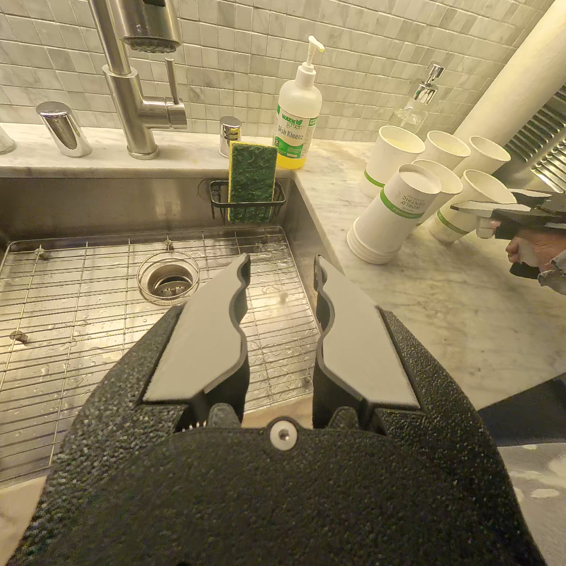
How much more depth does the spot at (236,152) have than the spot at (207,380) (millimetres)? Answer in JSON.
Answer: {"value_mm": 364}
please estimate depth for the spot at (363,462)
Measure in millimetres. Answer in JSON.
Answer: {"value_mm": 48}
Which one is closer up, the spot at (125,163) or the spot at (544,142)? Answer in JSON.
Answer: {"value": "spot at (125,163)"}
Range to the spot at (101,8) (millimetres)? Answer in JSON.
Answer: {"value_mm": 287}
